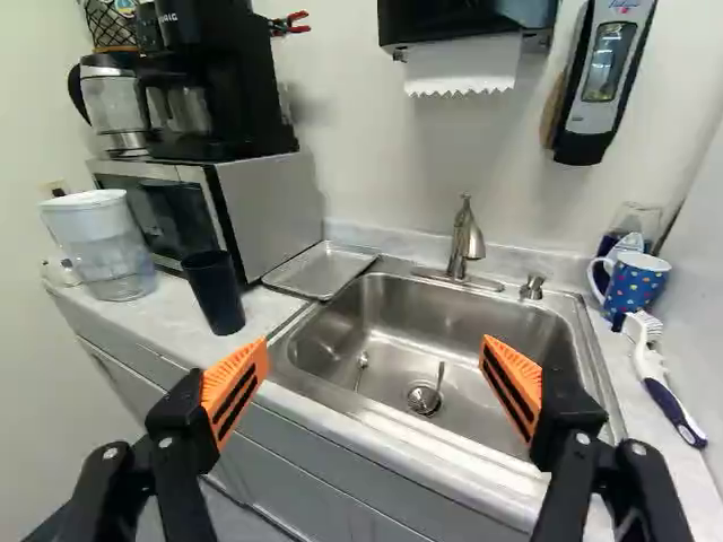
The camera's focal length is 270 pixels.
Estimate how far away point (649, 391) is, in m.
0.431
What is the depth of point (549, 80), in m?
0.575
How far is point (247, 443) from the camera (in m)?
0.598
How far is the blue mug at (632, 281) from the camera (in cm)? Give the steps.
Real size ≈ 11.9 cm
Edge pixels: (623, 252), (640, 308)
Apparent size = sqrt((640 - 623)^2 + (308 - 252)^2) = 59 px
Distance from the camera = focal length * real size / apparent size = 270 * 11.9 / 59 = 54.5 cm
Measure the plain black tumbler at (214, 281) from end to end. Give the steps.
Real size ≈ 18.1 cm
Edge pixels: (202, 251), (236, 331)
Apparent size = sqrt((236 - 202)^2 + (331 - 251)^2) = 87 px
